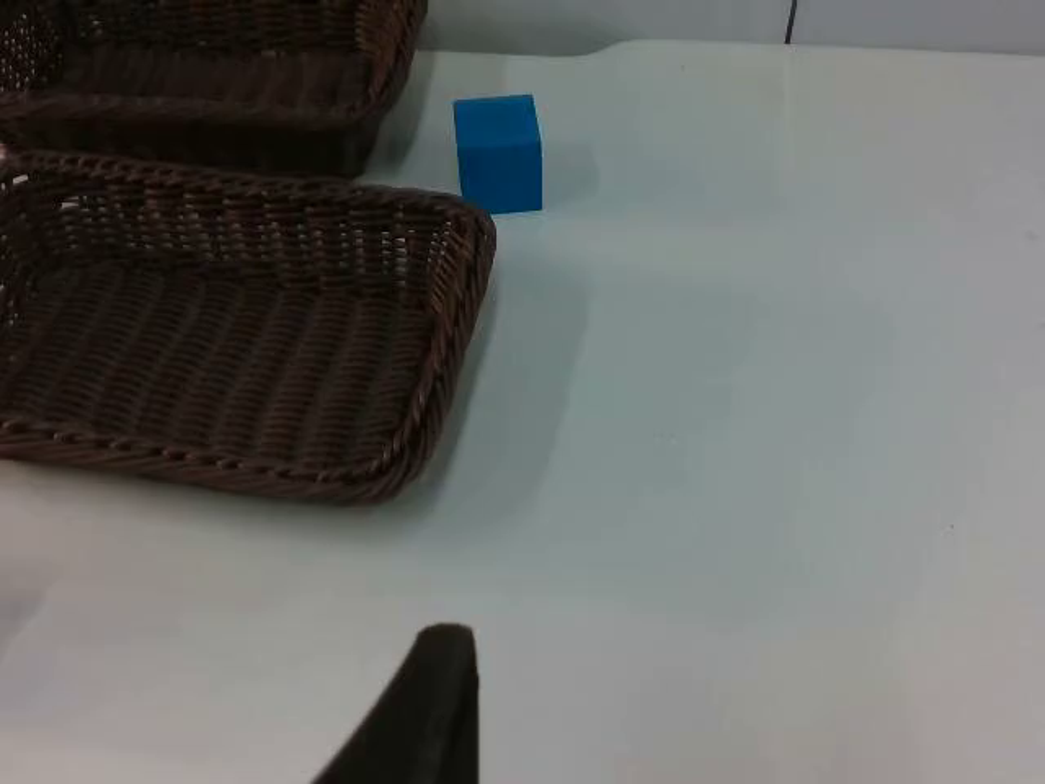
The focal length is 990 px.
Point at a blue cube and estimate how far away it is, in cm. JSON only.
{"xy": [498, 151], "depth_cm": 57.1}
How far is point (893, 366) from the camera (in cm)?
51.5
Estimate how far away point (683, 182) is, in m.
0.621
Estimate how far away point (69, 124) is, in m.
0.579
